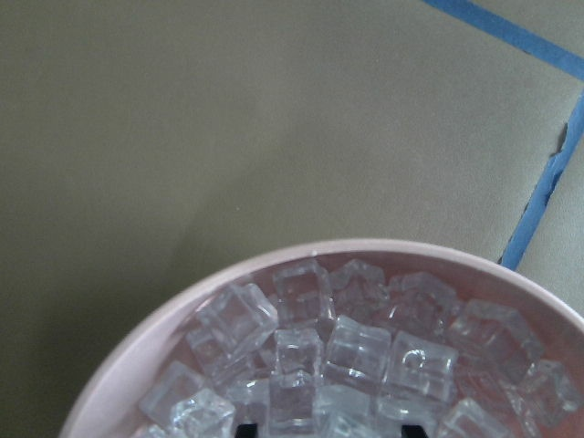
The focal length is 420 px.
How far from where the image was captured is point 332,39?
0.706ft

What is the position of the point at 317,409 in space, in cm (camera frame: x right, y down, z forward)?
(1.0, 7.7, 17.0)

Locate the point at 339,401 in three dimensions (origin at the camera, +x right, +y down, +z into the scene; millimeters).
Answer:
(19, 74, 169)

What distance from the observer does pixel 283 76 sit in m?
0.216

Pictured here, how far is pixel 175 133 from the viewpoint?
21.7cm

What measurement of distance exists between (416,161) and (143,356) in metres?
0.158

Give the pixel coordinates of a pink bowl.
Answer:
(182,310)

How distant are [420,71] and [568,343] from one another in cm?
14.3

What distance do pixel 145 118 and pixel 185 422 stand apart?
14.5cm

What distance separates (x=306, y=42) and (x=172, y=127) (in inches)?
3.18

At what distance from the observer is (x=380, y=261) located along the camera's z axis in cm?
17.4

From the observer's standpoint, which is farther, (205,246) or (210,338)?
(205,246)

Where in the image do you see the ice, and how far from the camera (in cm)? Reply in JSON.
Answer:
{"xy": [351, 356], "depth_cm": 17.1}

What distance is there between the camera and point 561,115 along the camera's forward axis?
22.0cm

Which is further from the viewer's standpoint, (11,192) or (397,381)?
(11,192)

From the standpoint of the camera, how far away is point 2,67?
0.213m

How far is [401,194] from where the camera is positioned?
0.222 meters

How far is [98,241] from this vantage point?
0.724ft
